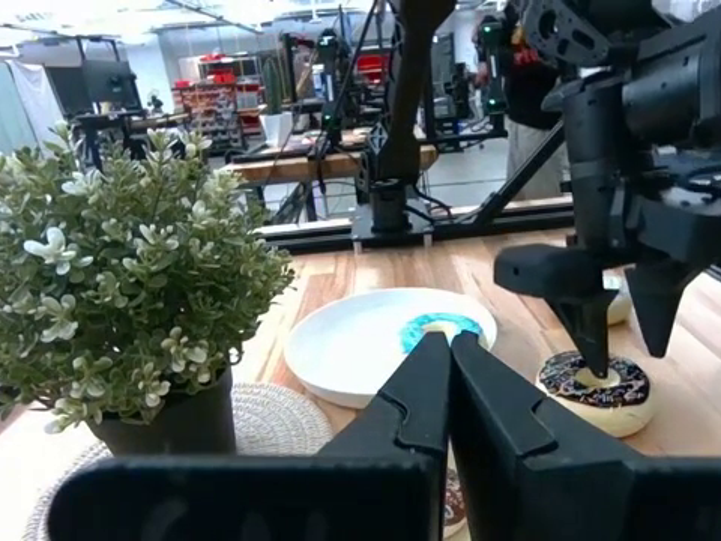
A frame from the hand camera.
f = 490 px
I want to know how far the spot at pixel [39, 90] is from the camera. Maybe 386.4 centimeters.
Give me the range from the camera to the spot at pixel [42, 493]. About 35.4 centimeters from the camera.
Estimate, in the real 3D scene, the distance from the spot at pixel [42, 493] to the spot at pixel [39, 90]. My estimate is 438.0 centimeters.
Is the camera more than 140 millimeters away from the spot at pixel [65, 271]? Yes.
